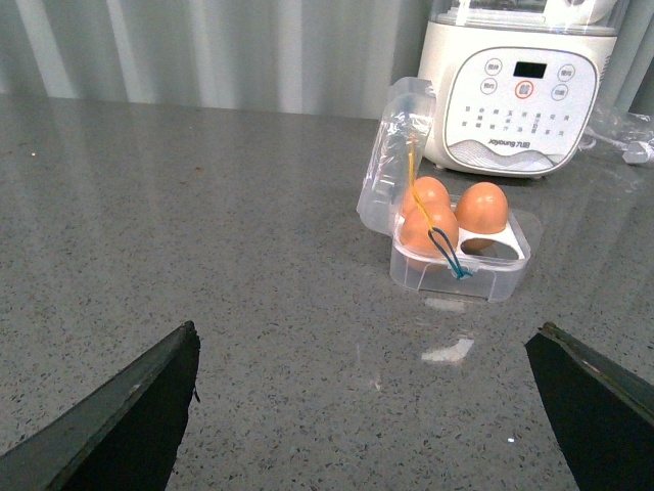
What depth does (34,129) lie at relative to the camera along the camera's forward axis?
611 millimetres

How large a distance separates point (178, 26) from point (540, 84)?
59.3 centimetres

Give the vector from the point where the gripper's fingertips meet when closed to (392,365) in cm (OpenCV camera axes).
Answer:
(3.2, 4.9, 15.2)

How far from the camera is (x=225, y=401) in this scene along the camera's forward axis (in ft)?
0.740

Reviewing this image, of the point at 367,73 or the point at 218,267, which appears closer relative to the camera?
the point at 218,267

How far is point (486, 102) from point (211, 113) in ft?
1.600

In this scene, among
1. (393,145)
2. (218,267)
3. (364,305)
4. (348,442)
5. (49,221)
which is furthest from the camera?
(49,221)

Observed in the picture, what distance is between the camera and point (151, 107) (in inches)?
29.42

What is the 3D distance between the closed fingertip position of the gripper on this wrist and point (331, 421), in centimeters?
13.6

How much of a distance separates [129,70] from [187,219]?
512 millimetres

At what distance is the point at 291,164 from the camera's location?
1.772 feet

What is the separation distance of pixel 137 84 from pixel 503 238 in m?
0.723

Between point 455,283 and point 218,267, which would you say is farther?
point 218,267

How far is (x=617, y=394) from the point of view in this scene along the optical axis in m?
0.074

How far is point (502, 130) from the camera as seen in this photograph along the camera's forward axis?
1.529 feet

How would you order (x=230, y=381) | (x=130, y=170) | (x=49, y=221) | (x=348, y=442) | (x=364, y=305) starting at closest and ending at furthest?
1. (x=348, y=442)
2. (x=230, y=381)
3. (x=364, y=305)
4. (x=49, y=221)
5. (x=130, y=170)

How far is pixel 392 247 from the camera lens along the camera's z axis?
319 mm

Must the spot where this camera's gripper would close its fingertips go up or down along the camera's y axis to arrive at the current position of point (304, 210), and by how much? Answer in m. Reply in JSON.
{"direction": "up", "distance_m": 0.065}

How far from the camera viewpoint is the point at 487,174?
50.3 cm

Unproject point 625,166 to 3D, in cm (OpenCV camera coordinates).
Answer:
(45.0, -12.8, 60.7)

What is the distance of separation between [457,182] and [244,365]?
36.8cm

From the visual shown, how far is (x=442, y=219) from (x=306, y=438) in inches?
6.86

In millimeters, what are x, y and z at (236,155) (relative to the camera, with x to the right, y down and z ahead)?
(-123, -130, 557)

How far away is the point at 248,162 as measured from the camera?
0.536 m

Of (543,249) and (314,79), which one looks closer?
(543,249)

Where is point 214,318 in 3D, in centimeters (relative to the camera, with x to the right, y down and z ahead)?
(-7.8, 4.6, 28.1)

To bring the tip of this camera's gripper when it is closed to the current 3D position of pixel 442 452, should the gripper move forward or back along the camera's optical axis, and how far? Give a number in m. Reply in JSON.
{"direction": "forward", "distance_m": 0.104}
